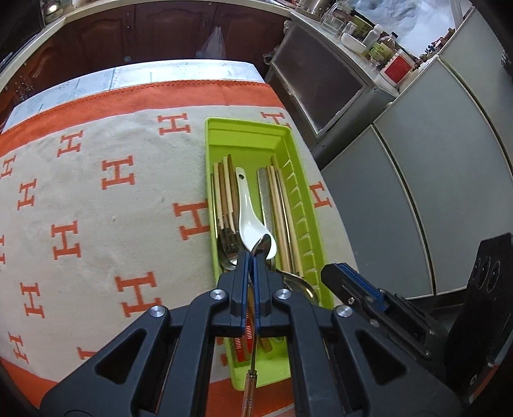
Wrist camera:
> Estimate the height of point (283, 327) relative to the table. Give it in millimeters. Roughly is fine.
144
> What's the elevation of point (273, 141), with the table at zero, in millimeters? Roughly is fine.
19
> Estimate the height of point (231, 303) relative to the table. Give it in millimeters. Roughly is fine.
131
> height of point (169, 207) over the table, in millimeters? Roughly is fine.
0
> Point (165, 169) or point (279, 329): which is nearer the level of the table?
point (165, 169)
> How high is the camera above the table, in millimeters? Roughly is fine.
217
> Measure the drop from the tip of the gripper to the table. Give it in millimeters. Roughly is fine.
90
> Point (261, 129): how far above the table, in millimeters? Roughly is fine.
37
